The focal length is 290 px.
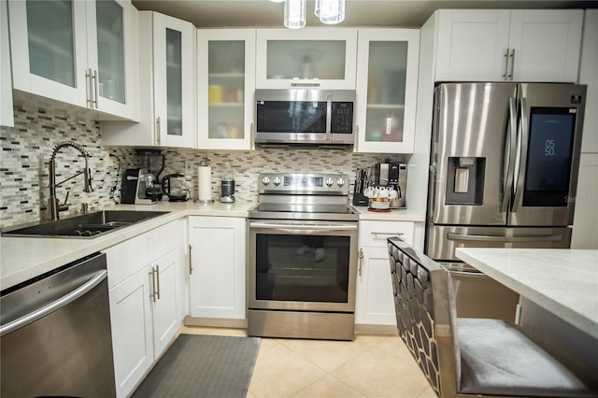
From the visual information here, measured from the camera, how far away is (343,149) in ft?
8.00

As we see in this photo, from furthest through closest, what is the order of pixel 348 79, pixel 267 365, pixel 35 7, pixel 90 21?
pixel 348 79
pixel 267 365
pixel 90 21
pixel 35 7

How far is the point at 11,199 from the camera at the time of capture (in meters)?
1.38

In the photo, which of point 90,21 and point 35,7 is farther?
point 90,21

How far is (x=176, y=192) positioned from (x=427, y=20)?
7.89 feet

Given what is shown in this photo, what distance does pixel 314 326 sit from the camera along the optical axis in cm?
201

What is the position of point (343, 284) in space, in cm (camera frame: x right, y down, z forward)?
(31, 59, 199)

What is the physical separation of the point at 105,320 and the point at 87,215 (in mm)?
819

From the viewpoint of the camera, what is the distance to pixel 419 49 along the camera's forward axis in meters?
2.11

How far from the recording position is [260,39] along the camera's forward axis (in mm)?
2133

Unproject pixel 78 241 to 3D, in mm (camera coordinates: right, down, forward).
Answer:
(-864, 166, 1129)

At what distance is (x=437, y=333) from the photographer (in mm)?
714

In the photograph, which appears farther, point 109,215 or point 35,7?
point 109,215

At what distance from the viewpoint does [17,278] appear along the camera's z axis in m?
0.81

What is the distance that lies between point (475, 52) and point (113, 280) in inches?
96.2

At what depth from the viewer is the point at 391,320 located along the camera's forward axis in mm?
2053

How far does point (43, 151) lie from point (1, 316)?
44.6 inches

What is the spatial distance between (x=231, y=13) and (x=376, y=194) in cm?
172

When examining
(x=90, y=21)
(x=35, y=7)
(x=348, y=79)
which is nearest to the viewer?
(x=35, y=7)

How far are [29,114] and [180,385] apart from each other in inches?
63.9

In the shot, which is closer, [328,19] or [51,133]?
[328,19]

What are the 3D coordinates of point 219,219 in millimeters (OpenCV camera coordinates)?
(-556, 140, 2010)

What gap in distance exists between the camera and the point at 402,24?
7.52 feet
